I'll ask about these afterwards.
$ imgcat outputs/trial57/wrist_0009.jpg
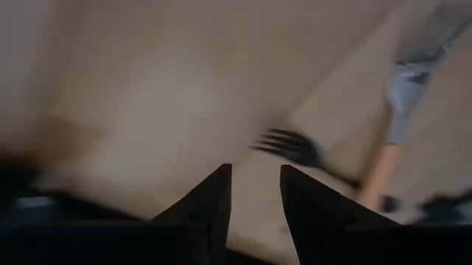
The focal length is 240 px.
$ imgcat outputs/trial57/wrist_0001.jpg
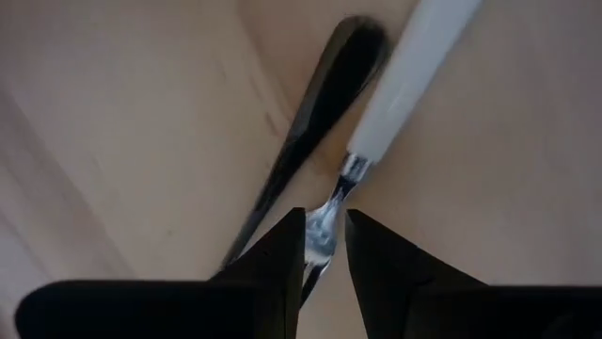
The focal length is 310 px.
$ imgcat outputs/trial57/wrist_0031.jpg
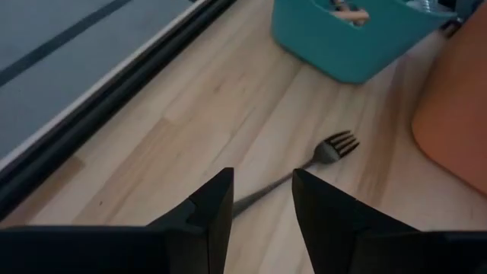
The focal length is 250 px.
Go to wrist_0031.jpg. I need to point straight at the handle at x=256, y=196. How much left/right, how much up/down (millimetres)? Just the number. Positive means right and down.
(0, 73)
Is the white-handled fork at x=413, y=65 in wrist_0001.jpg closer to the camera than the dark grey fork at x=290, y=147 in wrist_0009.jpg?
yes
